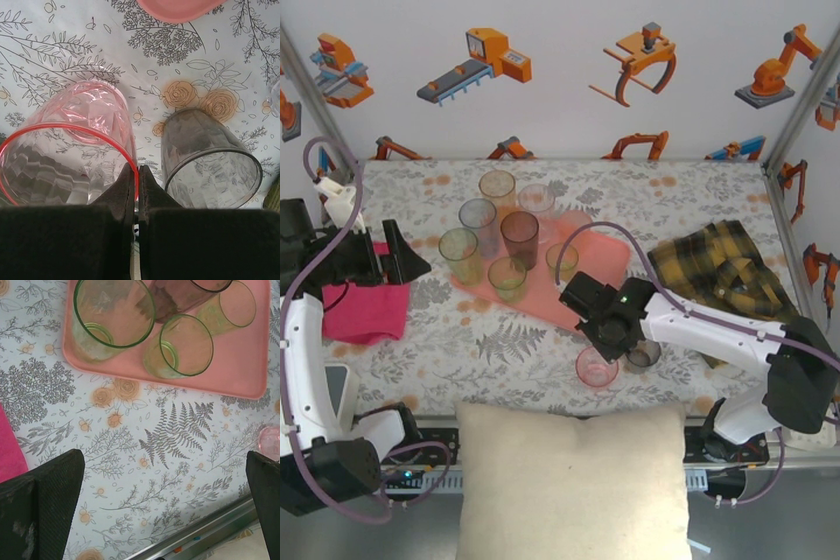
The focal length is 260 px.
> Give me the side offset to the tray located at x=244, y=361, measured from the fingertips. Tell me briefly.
Looks like 6.1 inches to the right.
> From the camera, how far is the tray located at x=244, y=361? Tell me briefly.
20.0 inches, roughly.
